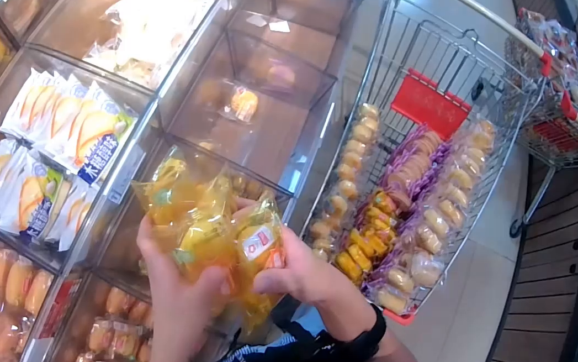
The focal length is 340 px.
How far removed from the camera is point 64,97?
1.490 feet

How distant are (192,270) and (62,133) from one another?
35.4cm

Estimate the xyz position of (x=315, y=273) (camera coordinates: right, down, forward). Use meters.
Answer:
(0.026, 0.081, 0.295)

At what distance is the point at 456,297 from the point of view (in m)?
1.429

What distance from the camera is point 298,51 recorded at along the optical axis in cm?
98.3

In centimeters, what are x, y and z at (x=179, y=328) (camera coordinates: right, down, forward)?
(-8.7, 12.6, 25.8)

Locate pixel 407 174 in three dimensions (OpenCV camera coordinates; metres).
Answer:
(0.336, -0.019, 0.919)

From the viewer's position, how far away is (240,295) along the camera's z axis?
0.910ft

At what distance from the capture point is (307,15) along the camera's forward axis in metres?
1.058

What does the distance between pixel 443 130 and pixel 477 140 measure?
0.138 metres

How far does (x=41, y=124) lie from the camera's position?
450mm

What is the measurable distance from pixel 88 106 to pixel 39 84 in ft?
0.463

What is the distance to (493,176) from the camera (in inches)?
31.89

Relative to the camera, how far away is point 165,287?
270 millimetres

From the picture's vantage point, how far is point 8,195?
403 mm

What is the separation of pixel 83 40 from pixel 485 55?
1004 millimetres

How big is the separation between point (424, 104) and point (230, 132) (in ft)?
1.931
